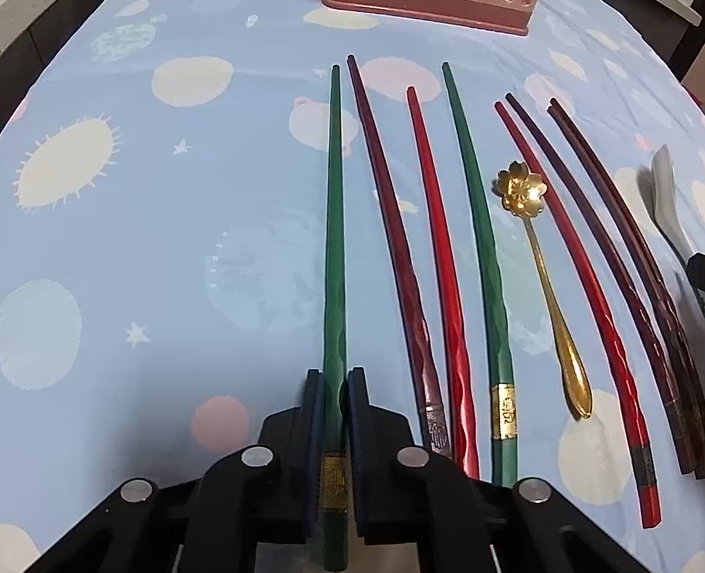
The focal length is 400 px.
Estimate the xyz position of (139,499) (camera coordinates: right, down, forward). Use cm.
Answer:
(-4.1, 4.2, 6.0)

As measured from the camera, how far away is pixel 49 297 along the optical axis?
0.13 metres

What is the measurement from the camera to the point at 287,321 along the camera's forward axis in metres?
0.14

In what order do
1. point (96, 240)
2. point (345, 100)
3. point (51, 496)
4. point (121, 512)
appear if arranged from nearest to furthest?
1. point (121, 512)
2. point (51, 496)
3. point (96, 240)
4. point (345, 100)

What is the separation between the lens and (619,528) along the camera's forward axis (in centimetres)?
11.1

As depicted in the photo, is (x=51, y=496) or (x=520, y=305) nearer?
(x=51, y=496)

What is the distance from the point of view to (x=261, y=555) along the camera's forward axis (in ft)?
0.33

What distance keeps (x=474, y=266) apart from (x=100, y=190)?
17.0cm

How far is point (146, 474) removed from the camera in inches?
4.17

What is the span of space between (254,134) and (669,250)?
0.806ft

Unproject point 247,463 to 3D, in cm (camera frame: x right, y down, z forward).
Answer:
(-2.2, 3.7, 7.5)

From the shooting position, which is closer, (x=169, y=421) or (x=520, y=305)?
(x=169, y=421)

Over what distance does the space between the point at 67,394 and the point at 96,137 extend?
0.13 m

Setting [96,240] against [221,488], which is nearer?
[221,488]

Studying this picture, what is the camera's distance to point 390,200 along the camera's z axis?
0.538ft

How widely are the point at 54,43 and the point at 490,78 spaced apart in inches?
15.99

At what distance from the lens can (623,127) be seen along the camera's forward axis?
0.763 feet

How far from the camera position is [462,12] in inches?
10.08

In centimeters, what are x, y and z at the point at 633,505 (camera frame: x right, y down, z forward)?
(11.8, 9.2, 11.5)

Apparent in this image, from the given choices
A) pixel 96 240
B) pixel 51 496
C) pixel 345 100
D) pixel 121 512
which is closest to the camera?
pixel 121 512

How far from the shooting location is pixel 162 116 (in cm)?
17.6

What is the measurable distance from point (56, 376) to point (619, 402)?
226 millimetres

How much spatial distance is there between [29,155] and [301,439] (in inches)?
8.37
